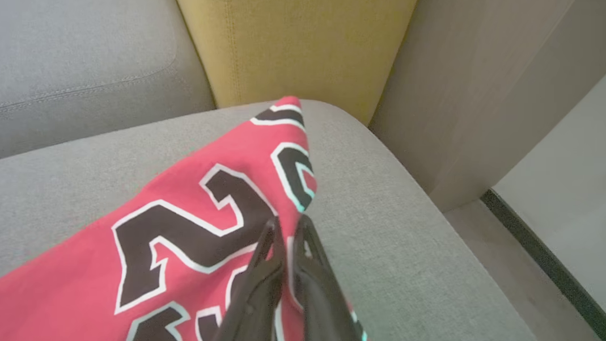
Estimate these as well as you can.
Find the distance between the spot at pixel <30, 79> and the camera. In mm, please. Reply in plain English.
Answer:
The distance between the camera and the spot at pixel <30, 79> comes out to 361 mm.
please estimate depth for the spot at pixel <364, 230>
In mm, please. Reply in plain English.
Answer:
The spot at pixel <364, 230> is at a depth of 227 mm.
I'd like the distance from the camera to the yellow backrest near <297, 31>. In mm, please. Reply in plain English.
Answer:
Seen from the camera, the yellow backrest near <297, 31> lies at a depth of 371 mm.
